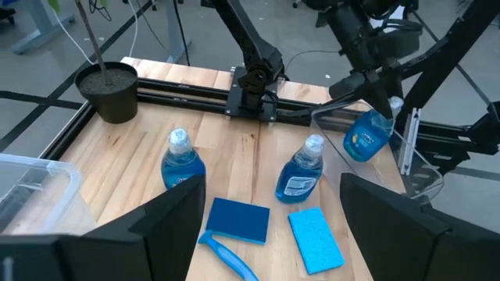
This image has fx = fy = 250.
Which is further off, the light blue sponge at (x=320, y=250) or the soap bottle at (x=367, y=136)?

The soap bottle

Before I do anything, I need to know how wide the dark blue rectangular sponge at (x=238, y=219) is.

Roughly 6.2 cm

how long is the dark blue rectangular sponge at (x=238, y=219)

Roughly 10.4 cm

